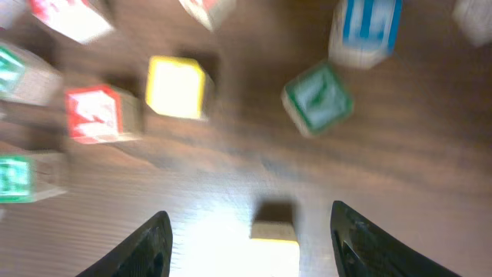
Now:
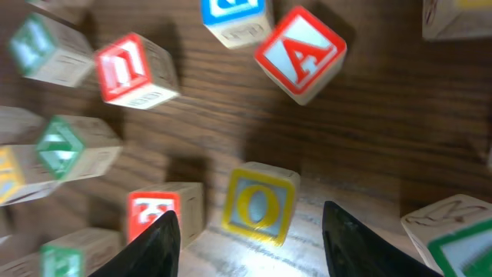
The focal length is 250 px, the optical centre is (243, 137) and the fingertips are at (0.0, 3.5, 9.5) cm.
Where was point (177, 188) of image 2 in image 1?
[115, 90]
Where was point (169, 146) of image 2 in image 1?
[105, 70]
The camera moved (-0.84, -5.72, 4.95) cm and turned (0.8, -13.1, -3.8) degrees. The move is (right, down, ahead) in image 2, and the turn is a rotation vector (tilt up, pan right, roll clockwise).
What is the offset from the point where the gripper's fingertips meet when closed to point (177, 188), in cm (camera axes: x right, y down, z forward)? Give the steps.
Match in image 1: (115, 90)
Lens distortion: small
Corrected for the turn = (115, 90) rotated by (-0.8, 13.1, 3.8) degrees = (184, 91)
Shift in y = 91 - 188 = -97 px
Pixels from centre = 91 - 137 = -46 px
Depth = (focal length * move down - pixels from centre * move ahead) / shift = (250 * (-5.72) - (-46) * 4.95) / (-97) = (-1430 - (-227.7)) / (-97) = -1202.3 / (-97) = 12.4 cm
Right of the camera = (x - centre x) * depth / focal length = (177 - 243) * 12.4 / 250 = -3.3 cm
Down from the camera = (y - centre y) * depth / focal length = (188 - 137) * 12.4 / 250 = 2.5 cm
From the fingertips = (right, down, depth) - fingertips = (-3.3, 2.5, 12.4) - (0.0, 3.5, 9.5) = (-3.3, -1.0, 2.9) cm
Between the fingers? no
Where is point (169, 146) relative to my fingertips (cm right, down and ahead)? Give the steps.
Match in image 1: (105, 70)
Lens distortion: small
Corrected for the turn = (105, 70) rotated by (-0.8, 13.1, 3.8) degrees = (177, 73)
Shift in y = 73 - 146 = -73 px
Pixels from centre = 73 - 137 = -64 px
Depth = (focal length * move down - pixels from centre * move ahead) / shift = (250 * (-5.72) - (-64) * 4.95) / (-73) = (-1430 - (-316.8)) / (-73) = -1113.2 / (-73) = 15.2 cm
Right of the camera = (x - centre x) * depth / focal length = (169 - 243) * 15.2 / 250 = -4.5 cm
Down from the camera = (y - centre y) * depth / focal length = (146 - 137) * 15.2 / 250 = 0.5 cm
From the fingertips = (right, down, depth) - fingertips = (-4.5, 0.5, 15.2) - (0.0, 3.5, 9.5) = (-4.5, -3.0, 5.7) cm
Between the fingers? no
